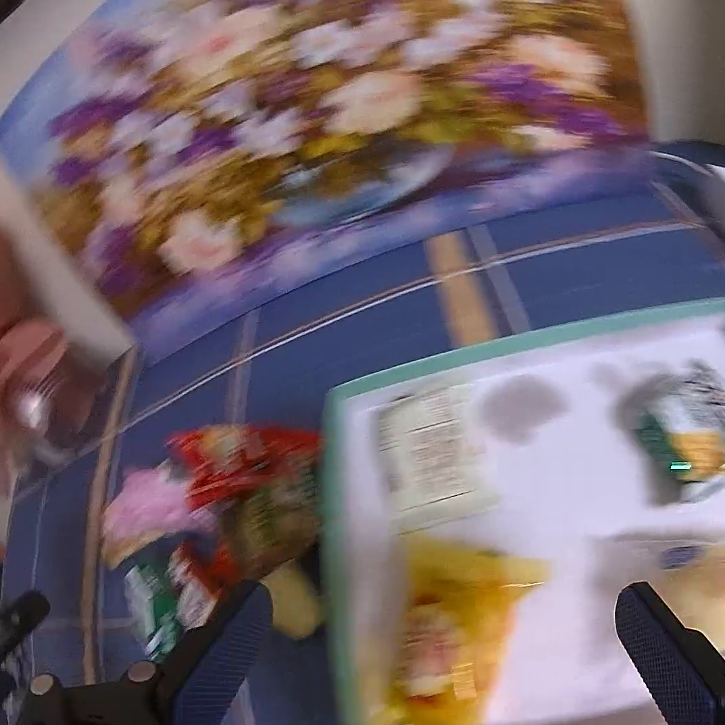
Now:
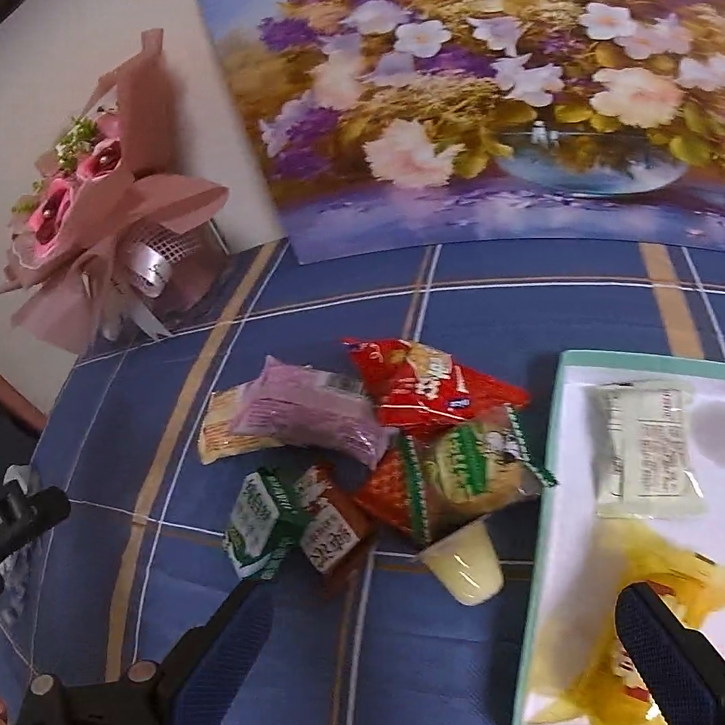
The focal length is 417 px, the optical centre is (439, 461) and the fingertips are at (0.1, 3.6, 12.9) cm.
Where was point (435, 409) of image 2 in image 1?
[235, 480]
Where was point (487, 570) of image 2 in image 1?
[307, 607]
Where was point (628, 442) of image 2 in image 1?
[400, 458]
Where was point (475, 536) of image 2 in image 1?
[285, 580]
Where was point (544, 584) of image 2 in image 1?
[349, 610]
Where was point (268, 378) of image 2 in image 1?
[129, 486]
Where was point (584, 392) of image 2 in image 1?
[369, 417]
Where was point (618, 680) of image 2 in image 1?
[424, 687]
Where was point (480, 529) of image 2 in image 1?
[282, 575]
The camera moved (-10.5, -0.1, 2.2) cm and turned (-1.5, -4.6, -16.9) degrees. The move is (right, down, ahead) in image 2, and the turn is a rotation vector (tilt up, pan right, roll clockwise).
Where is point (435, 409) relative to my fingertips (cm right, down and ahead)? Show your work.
Same point in image 1: (235, 480)
Lens distortion: too large to triangulate
Depth by eye ≈ 23.1 cm
Right of the camera = (x − centre x) × depth ÷ focal length = (435 − 439) × 23.1 ÷ 417 = -0.2 cm
Down from the camera = (y − centre y) × depth ÷ focal length = (409 − 461) × 23.1 ÷ 417 = -2.9 cm
Offset = (right, down, depth) − fingertips = (-0.2, -2.9, 23.1) − (0.1, 3.6, 12.9) = (-0.3, -6.5, 10.2) cm
Would the fingertips close on that exact spot? no
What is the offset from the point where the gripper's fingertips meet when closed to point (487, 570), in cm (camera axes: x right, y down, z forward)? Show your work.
Same point in image 1: (307, 607)
Lens distortion: too large to triangulate
Depth by eye ≈ 20.2 cm
Right of the camera ≈ 2.4 cm
Down from the camera ≈ 5.5 cm
Offset = (right, down, depth) − fingertips = (2.4, 5.5, 20.2) − (0.1, 3.6, 12.9) = (2.3, 1.9, 7.3) cm
Would the fingertips close on that exact spot? no
